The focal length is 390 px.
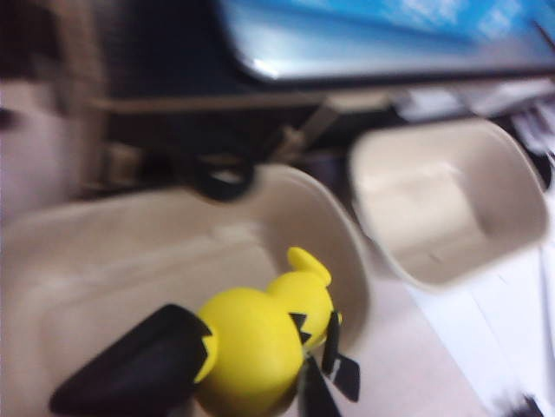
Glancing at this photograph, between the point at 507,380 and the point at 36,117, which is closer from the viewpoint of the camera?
the point at 36,117

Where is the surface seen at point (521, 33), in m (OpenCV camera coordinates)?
(0.149, -0.111, 0.249)

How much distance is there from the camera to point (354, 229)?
221mm

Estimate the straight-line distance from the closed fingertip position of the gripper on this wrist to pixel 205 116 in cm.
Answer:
9.7

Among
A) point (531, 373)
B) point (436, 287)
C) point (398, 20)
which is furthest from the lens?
point (531, 373)

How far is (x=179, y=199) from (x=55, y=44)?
78 millimetres

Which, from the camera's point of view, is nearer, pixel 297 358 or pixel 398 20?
pixel 297 358

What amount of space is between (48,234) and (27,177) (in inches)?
2.61

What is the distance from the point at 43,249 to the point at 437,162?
29.6 cm

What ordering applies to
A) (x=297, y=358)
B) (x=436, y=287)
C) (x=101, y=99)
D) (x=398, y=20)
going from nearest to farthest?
(x=297, y=358), (x=101, y=99), (x=398, y=20), (x=436, y=287)

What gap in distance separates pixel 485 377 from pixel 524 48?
0.225 metres

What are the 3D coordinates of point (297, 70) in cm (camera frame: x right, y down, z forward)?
(0.5, -5.5, 15.7)

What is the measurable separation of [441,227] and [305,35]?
0.220 meters

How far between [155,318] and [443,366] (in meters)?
0.250

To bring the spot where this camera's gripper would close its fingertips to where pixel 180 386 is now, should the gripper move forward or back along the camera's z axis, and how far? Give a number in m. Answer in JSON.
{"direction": "back", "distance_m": 0.018}

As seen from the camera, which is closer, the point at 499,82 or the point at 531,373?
the point at 499,82

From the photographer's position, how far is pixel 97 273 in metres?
0.200

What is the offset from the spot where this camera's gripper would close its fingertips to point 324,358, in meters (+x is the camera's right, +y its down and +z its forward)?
(0.021, 0.006, 0.021)

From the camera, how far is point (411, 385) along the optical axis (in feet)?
0.845

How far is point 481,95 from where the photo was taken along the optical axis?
0.941 feet

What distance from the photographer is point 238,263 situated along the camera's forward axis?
0.235 metres

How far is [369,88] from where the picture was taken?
183mm

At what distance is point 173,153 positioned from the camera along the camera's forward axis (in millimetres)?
170

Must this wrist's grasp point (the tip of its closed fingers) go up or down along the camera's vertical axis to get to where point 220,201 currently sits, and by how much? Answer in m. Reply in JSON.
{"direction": "up", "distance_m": 0.042}

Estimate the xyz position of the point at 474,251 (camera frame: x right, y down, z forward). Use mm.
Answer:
(147, 33, 307)

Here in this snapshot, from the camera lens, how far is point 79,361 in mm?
184

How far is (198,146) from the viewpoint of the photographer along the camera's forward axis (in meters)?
0.169
